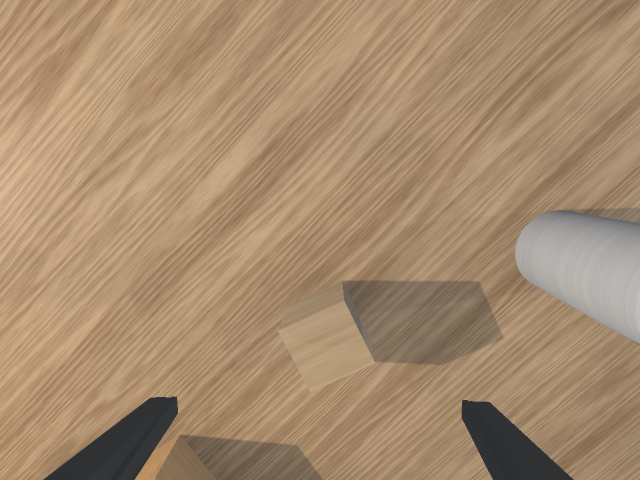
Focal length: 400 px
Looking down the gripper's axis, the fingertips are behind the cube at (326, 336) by 73 millimeters.
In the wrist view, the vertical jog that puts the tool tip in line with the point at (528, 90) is 105 millimeters up.
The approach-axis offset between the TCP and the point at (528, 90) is 108 millimeters.
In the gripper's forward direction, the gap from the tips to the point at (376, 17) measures 107 millimeters.
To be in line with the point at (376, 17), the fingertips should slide 24 millimeters to the right.
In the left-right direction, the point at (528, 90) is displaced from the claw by 100 millimeters to the right.
